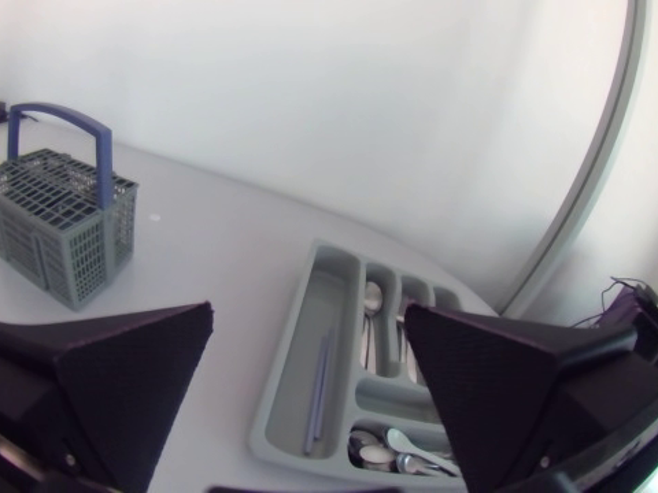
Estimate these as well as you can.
farther from camera: the surface at (100, 63) or the surface at (156, 340)? surface at (100, 63)
Camera distance of the surface at (67, 175)? Use meters. Leave out the unit. 0.295
Tell me the distance from the camera to the surface at (495, 11). Use meters. Leave out the unit. 0.507
what's the real distance the surface at (67, 175) to the surface at (331, 218)
Use meters. Leave out the unit. 0.570
